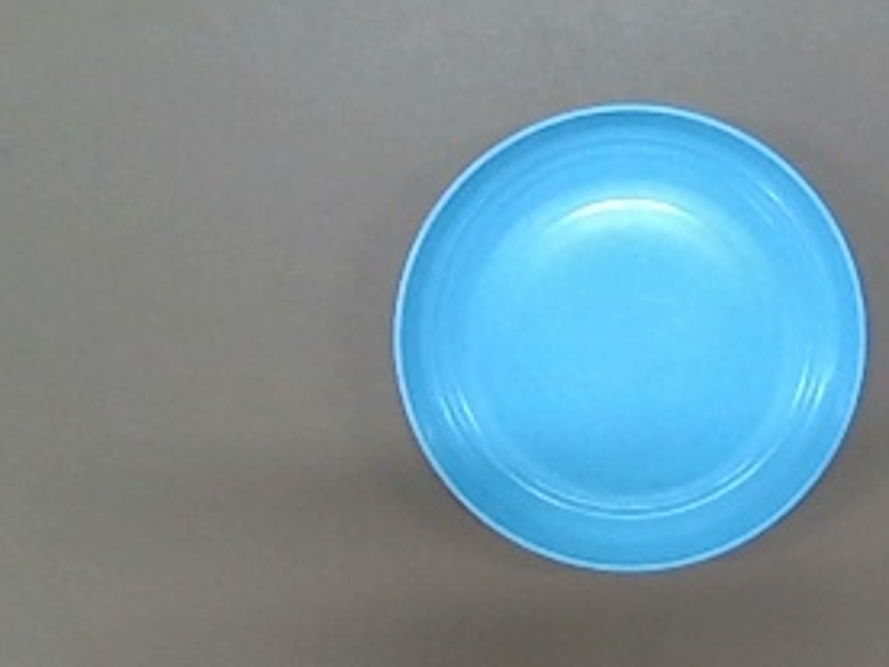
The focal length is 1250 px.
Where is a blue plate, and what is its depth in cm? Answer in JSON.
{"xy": [632, 339], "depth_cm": 54.1}
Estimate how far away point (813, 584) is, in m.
0.57
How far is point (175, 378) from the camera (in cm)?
54.9
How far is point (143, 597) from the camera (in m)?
0.57
